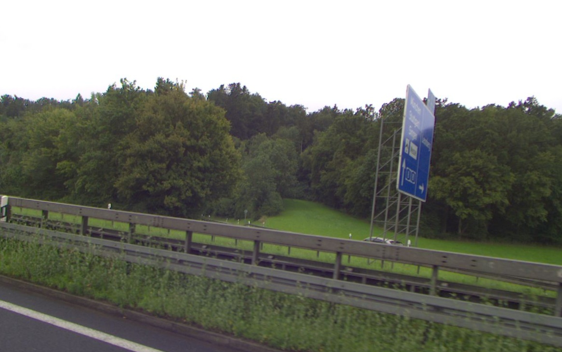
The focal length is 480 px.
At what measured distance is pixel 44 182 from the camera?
2164 inches

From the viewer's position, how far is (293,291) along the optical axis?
673cm

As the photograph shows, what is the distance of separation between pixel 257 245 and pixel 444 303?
286 centimetres

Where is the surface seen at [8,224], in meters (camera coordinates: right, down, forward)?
(-5.76, 0.96, 9.44)

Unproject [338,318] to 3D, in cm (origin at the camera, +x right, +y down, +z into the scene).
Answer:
(73, 177, 610)

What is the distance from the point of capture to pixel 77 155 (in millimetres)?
48602

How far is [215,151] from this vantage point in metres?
36.7

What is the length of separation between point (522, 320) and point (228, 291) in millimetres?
3956

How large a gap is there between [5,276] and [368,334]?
6.94 meters

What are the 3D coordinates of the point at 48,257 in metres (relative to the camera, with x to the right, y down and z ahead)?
(-4.38, 1.45, 8.44)

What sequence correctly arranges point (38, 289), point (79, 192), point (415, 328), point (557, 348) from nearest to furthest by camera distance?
point (557, 348), point (415, 328), point (38, 289), point (79, 192)

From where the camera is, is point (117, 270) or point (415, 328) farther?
point (117, 270)

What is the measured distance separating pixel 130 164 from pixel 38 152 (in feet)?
89.8

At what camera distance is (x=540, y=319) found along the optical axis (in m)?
5.52

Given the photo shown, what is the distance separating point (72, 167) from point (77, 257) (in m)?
47.5

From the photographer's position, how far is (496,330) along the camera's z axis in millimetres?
5640

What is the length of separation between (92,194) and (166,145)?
16875mm

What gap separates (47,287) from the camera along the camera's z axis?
7.98 m

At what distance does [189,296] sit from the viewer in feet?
23.4

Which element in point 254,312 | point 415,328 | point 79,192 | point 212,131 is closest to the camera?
point 415,328

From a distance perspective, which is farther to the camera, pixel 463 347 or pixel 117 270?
pixel 117 270

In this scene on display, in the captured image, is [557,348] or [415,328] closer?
[557,348]

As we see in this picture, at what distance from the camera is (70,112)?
59.2m
